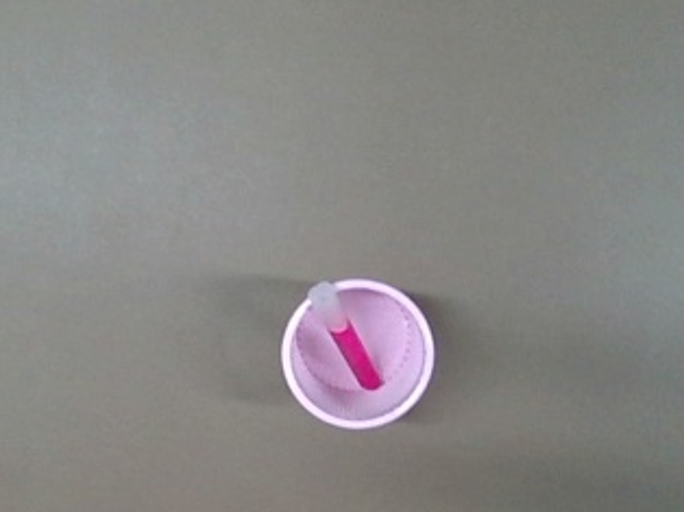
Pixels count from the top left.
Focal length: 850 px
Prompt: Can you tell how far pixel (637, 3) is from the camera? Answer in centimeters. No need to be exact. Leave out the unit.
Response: 60

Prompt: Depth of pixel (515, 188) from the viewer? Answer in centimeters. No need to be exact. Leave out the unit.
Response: 60

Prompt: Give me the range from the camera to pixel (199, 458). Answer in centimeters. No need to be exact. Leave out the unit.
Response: 61

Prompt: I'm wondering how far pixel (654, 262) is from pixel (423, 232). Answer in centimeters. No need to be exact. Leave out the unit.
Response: 16

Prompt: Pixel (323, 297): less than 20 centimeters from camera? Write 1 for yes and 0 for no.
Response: 0

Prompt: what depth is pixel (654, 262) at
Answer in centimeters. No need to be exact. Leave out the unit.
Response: 60

